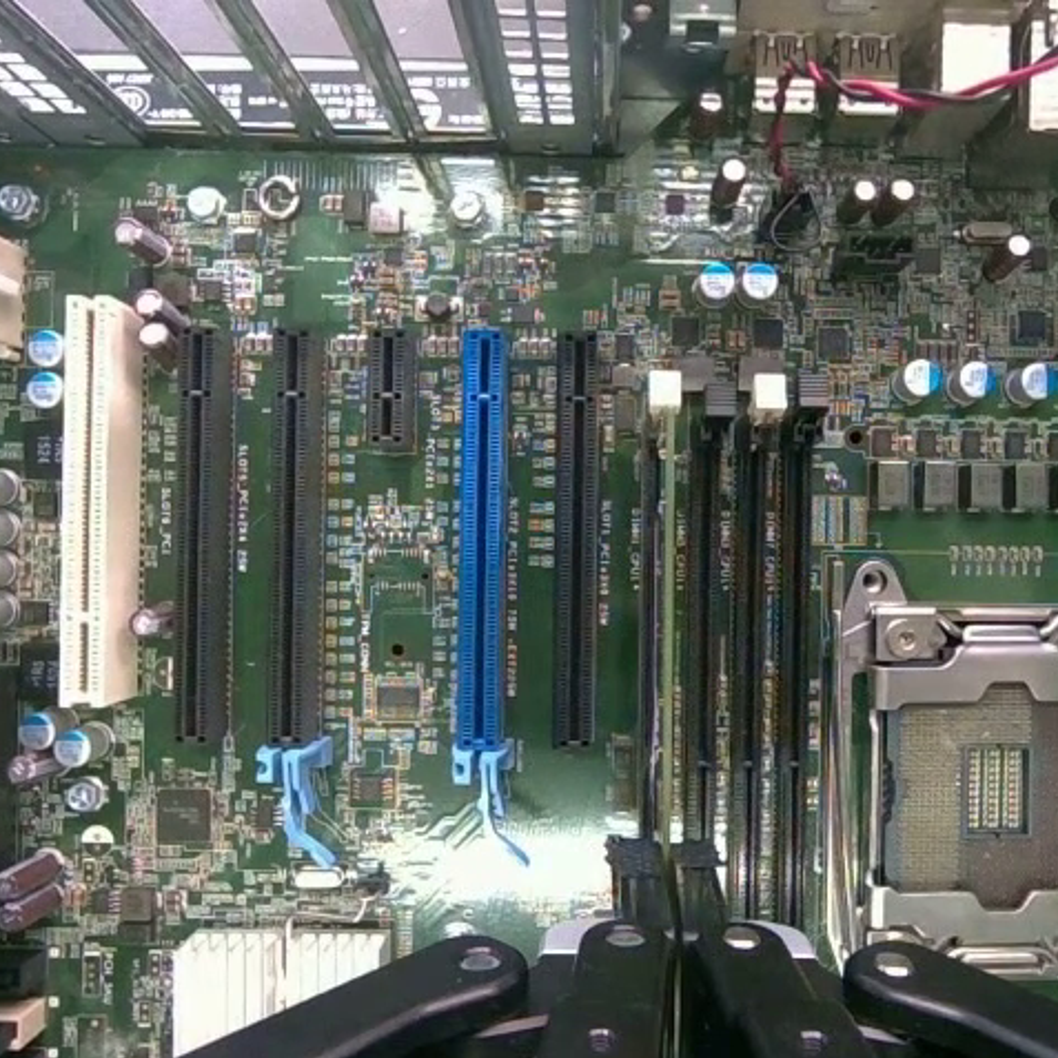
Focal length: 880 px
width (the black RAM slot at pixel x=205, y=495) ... 1.2 cm
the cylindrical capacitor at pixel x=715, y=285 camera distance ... 19.0 cm
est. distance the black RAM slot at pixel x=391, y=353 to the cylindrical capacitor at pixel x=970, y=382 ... 12.7 cm
